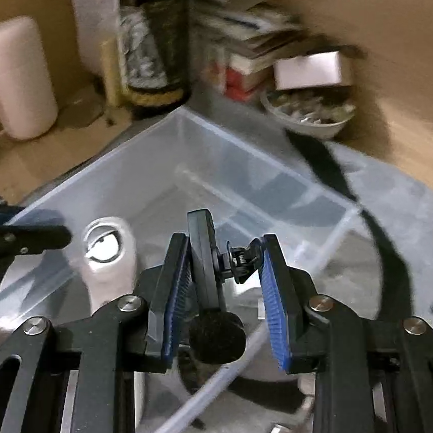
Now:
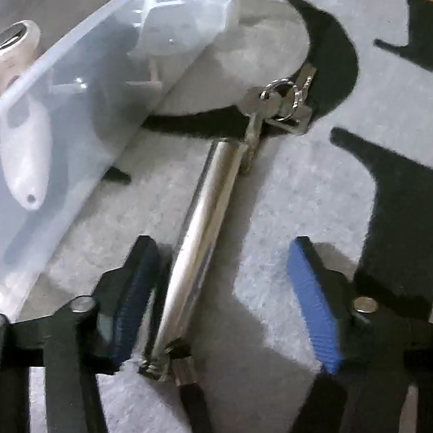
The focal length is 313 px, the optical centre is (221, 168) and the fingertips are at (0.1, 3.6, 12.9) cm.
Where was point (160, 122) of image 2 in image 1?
[236, 382]
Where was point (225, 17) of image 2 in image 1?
[316, 262]
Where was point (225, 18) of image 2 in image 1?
[315, 263]
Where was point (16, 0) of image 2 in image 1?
[111, 183]
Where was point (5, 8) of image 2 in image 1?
[98, 193]
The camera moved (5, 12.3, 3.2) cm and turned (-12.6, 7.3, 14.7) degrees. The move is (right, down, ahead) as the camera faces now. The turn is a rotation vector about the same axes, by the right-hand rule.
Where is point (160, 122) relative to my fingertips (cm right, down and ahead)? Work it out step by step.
Match in image 1: (236, 382)
Lens distortion: too large to triangulate
Depth by eye ≈ 16.8 cm
Right of the camera = (x - centre x) × depth / focal length = (160 - 221) × 16.8 / 313 = -3.3 cm
Down from the camera = (y - centre y) × depth / focal length = (122 - 168) × 16.8 / 313 = -2.5 cm
From the fingertips = (right, down, depth) - fingertips = (-3.3, -2.5, 16.8) - (0.1, 3.6, 12.9) = (-3.4, -6.1, 3.9) cm
Between the fingers? no
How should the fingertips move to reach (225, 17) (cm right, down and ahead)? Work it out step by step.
Match in image 1: (316, 262)
Lens distortion: too large to triangulate
Depth by eye ≈ 20.9 cm
Right of the camera ≈ 0.3 cm
Down from the camera ≈ -11.0 cm
From the fingertips = (right, down, depth) - fingertips = (0.3, -11.0, 20.9) - (0.1, 3.6, 12.9) = (0.2, -14.6, 8.0) cm
Between the fingers? no
